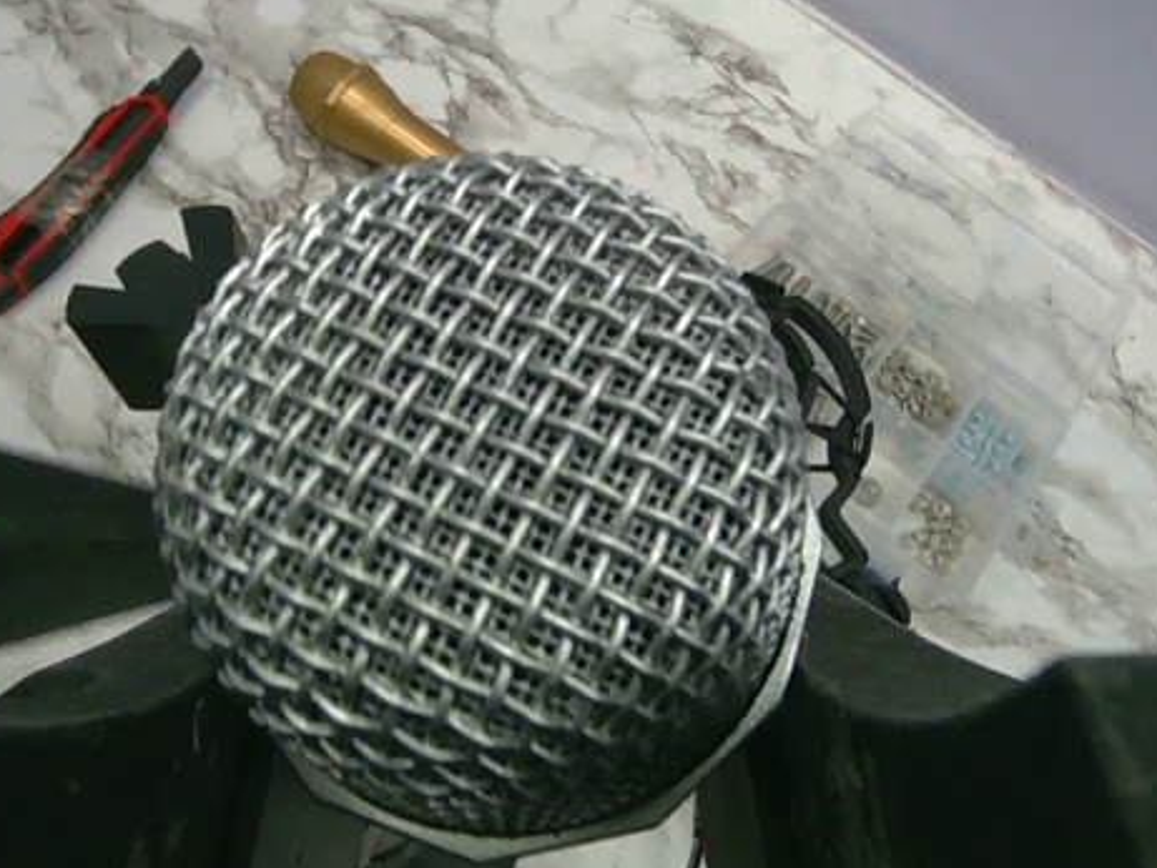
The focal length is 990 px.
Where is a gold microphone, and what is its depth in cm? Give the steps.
Position in the image: (350, 106)
Edge pixels: (341, 150), (394, 92)
Apparent size = sqrt((394 - 341)^2 + (150 - 92)^2) = 79 px
Actual size: about 4.3 cm
Depth = focal length * actual size / apparent size = 990 * 4.3 / 79 = 53.9 cm
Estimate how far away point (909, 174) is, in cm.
63.2
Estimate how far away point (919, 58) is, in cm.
67.0
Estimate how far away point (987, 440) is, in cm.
54.5
